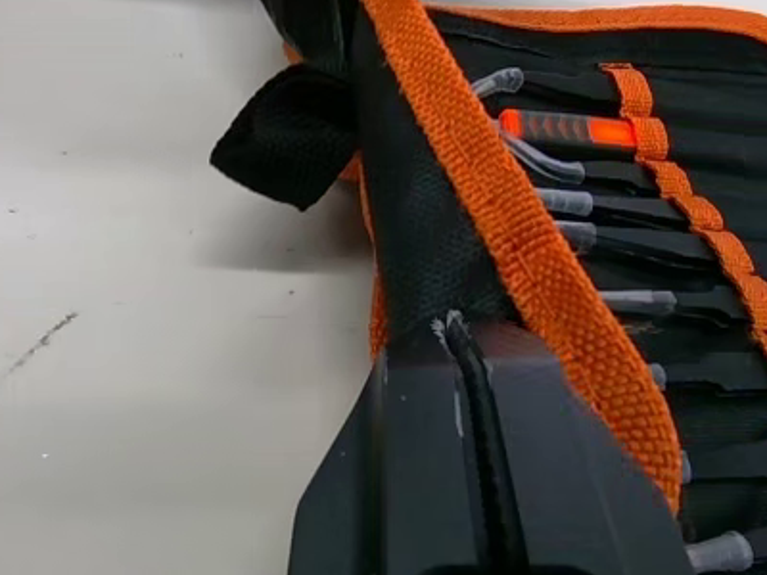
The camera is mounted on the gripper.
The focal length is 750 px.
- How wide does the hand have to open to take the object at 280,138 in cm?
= 2.3
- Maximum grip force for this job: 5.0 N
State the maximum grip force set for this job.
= 5.0 N
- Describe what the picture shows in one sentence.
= A dark gripper is at a black fabric tool pouch with orange trim, which holds a row of slim tools and lies on a pale, scuffed surface.
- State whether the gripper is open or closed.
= Closed, or nearly so
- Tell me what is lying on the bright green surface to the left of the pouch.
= The surface to the left is not green but off-white, and only small specks and a dark scuff mark show on it.
